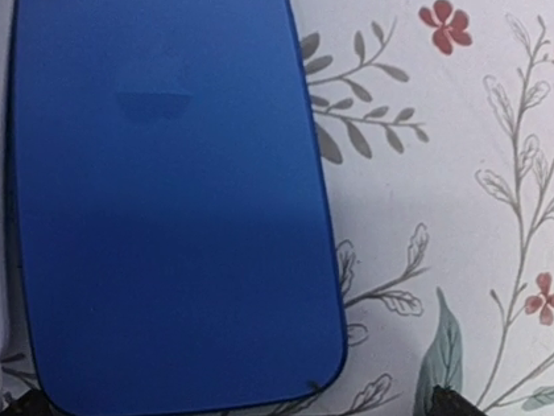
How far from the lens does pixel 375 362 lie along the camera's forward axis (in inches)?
3.99

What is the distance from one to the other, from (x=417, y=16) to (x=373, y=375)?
9.4 cm

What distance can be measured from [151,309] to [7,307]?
3.8 cm

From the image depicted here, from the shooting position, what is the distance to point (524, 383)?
10.4 cm

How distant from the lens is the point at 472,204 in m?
0.107

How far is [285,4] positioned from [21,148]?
0.073m

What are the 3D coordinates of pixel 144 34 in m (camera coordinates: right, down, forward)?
(-0.031, -0.041, 0.099)

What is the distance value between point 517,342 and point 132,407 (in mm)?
97

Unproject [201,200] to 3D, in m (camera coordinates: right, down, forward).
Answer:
(-0.016, -0.002, 0.095)

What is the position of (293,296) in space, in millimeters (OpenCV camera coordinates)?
(4, 19, 95)

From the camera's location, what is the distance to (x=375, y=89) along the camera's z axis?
108 mm

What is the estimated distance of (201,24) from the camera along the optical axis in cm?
10.0

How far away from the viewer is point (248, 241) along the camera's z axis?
0.095 m

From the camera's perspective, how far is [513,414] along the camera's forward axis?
0.336ft

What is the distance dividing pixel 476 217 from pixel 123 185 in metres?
0.086

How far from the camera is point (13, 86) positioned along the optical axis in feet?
0.316

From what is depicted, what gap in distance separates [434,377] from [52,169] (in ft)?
0.340

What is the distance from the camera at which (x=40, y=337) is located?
0.089 m
